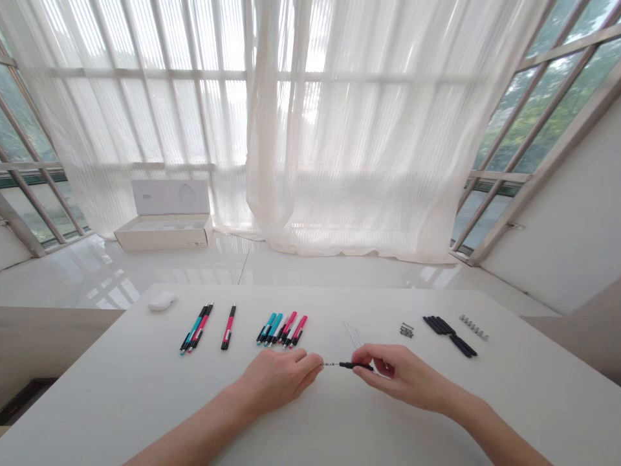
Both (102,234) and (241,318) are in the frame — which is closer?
(241,318)

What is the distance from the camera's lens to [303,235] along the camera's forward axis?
94.6 centimetres

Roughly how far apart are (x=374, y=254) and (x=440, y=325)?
1.506ft

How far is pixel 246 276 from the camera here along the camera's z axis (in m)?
1.32

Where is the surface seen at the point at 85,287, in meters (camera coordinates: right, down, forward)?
(-1.165, 0.378, 0.873)

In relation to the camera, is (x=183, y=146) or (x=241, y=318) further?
(x=183, y=146)

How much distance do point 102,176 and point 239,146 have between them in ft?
2.15

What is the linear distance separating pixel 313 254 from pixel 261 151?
592 millimetres

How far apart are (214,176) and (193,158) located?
0.435 feet

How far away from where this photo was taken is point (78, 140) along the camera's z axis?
671 mm

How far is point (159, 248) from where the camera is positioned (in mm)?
813

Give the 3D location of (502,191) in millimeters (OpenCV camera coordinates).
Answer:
(663, -195, 836)

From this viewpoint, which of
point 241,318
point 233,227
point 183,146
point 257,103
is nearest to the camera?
point 241,318

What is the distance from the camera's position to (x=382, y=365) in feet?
1.13

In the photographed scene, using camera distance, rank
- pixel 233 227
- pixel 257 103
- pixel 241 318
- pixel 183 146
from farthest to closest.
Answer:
pixel 233 227, pixel 183 146, pixel 257 103, pixel 241 318

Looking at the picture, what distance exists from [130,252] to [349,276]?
45.13 inches

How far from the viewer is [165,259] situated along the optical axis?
1202mm

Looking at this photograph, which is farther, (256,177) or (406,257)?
(406,257)

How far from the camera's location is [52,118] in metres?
0.60

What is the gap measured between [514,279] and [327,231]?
0.67 metres

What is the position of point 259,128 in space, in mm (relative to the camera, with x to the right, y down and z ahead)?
(-196, -520, 735)

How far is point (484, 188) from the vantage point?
903 mm

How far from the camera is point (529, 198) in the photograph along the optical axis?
75.6 cm
